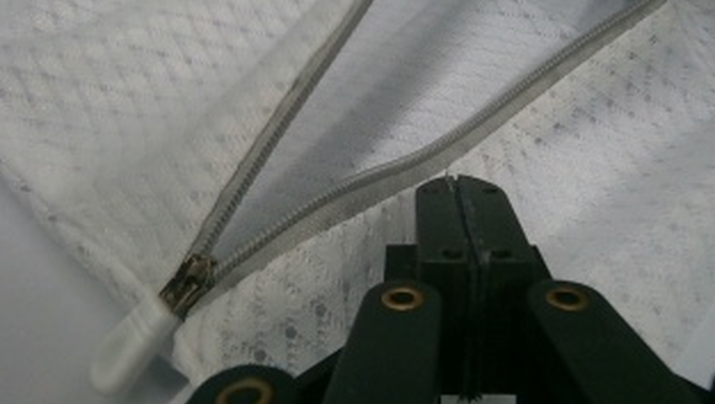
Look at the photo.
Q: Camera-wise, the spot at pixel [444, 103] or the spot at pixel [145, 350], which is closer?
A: The spot at pixel [145, 350].
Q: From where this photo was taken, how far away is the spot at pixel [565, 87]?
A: Around 11.6 cm.
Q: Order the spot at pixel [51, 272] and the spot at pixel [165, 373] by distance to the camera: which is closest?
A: The spot at pixel [165, 373].
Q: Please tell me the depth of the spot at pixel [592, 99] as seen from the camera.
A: Around 11.5 cm.
